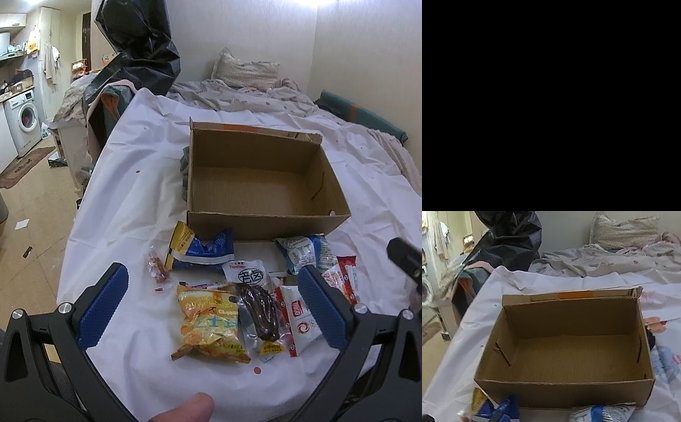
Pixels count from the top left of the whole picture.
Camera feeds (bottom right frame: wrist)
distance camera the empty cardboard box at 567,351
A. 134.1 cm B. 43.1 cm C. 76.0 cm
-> B
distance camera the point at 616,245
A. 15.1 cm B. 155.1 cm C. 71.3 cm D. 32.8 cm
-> B
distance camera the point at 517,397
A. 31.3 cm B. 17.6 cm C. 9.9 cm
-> A
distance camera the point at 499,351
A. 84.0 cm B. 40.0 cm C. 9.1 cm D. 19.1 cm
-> B
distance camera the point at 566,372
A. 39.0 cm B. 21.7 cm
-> A
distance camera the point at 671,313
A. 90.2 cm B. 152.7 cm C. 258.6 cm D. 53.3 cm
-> D
